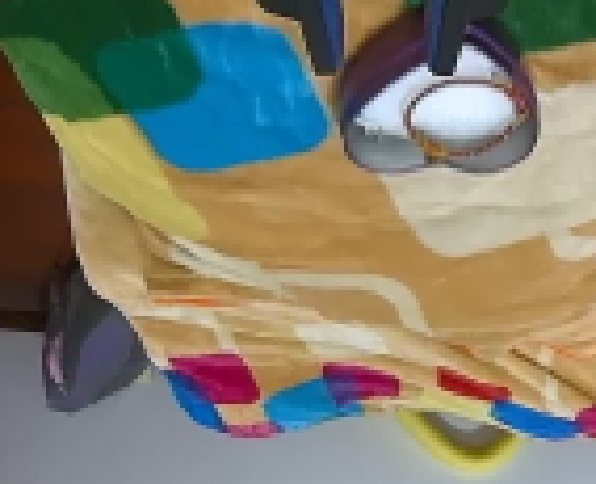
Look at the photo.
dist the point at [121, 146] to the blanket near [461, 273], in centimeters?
Close to 25.3cm.
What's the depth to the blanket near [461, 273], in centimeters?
38.1cm.
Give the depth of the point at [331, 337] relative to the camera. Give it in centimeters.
Somewhere near 66.1cm.
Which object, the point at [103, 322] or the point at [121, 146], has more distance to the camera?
That's the point at [103, 322].
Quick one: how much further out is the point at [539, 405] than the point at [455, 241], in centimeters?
Roughly 29.3cm farther from the camera.
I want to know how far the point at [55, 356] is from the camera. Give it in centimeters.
Roughly 128.2cm from the viewpoint.
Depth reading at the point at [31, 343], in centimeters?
Estimated at 161.6cm.
